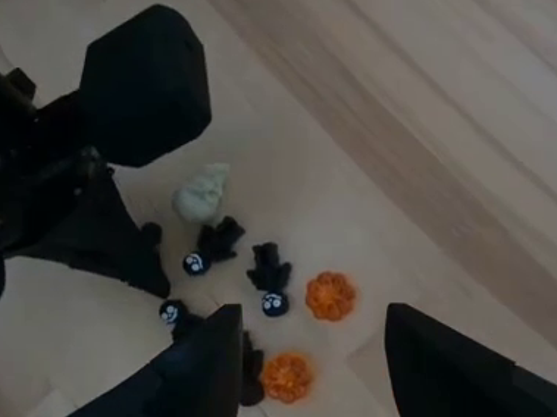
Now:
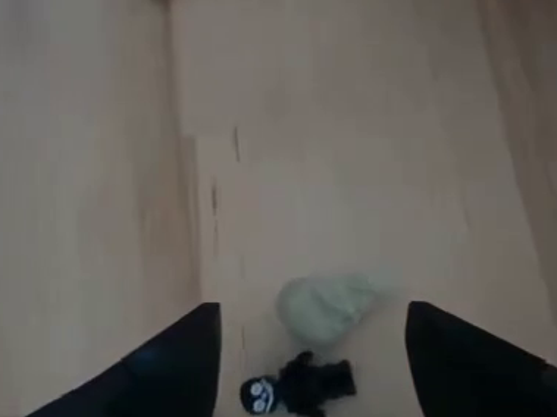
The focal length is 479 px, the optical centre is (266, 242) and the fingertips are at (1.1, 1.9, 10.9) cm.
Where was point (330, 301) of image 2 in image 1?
[199, 189]
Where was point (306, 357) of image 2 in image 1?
[206, 228]
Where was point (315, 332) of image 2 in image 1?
[202, 213]
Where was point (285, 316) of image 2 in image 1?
[180, 214]
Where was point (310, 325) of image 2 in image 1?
[197, 210]
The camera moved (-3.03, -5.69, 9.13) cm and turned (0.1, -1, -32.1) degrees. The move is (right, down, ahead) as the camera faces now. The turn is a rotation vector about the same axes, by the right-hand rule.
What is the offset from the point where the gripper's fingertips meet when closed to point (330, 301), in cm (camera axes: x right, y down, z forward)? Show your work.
In image 1: (199, 189)
Lens distortion: small
With the camera's turn undone = (199, 189) rotated by (-0.1, 1, 32.1) degrees = (245, 165)
Disparity in y = 165 - 301 = -136 px
Pixels from centre = 165 - 242 = -77 px
Depth = (focal length · move down - pixels from centre · move ahead) / disparity = (479 · (-5.69) - (-77) · 9.13) / (-136) = (-2725.51 - (-703.01)) / (-136) = -2022.5 / (-136) = 14.9 cm
Right of the camera = (x - centre x) · depth / focal length = (330 - 266) · 14.9 / 479 = 2.0 cm
Down from the camera = (y - centre y) · depth / focal length = (301 - 242) · 14.9 / 479 = 1.8 cm
Offset = (right, down, depth) - fingertips = (2.0, 1.8, 14.9) - (1.1, 1.9, 10.9) = (0.9, -0.1, 4.0) cm
Between the fingers? no
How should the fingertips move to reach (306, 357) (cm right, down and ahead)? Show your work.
In image 1: (206, 228)
Lens distortion: small
With the camera's turn undone = (206, 228) rotated by (-0.1, 1, 32.1) degrees = (230, 201)
Disparity in y = 201 - 357 = -156 px
Pixels from centre = 201 - 242 = -41 px
Depth = (focal length · move down - pixels from centre · move ahead) / disparity = (479 · (-5.69) - (-41) · 9.13) / (-156) = (-2725.51 - (-374.33)) / (-156) = -2351.18 / (-156) = 15.1 cm
Right of the camera = (x - centre x) · depth / focal length = (306 - 266) · 15.1 / 479 = 1.3 cm
Down from the camera = (y - centre y) · depth / focal length = (357 - 242) · 15.1 / 479 = 3.6 cm
Offset = (right, down, depth) - fingertips = (1.3, 3.6, 15.1) - (1.1, 1.9, 10.9) = (0.2, 1.7, 4.2) cm
Between the fingers? no
